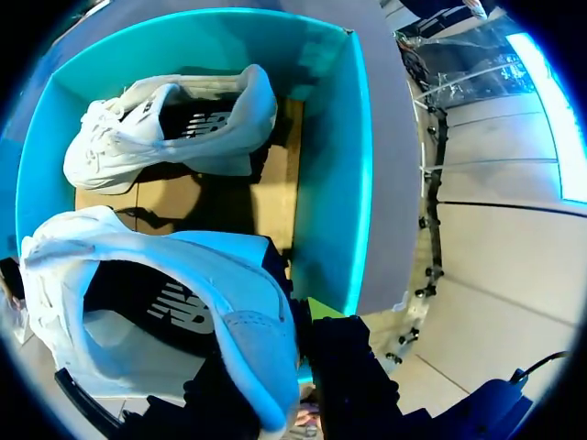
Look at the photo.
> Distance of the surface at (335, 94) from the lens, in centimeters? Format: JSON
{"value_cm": 14.2}
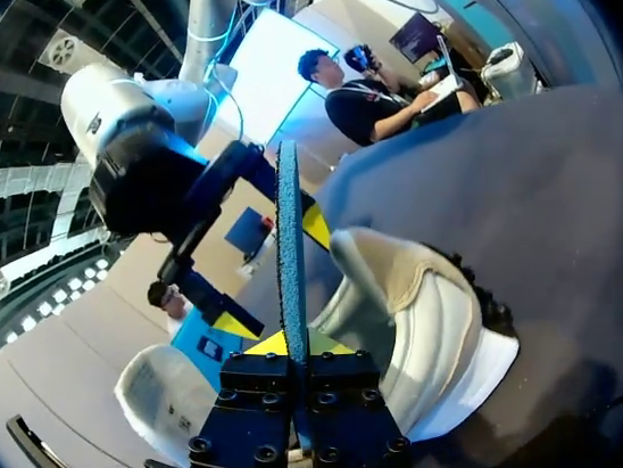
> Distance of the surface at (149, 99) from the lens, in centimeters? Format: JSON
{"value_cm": 16.1}
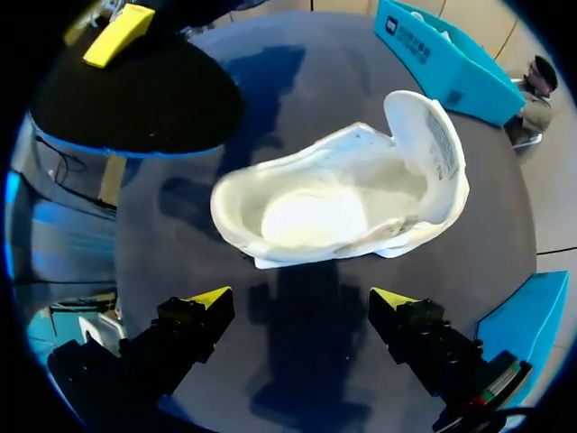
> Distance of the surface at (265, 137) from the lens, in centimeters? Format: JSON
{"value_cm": 24.8}
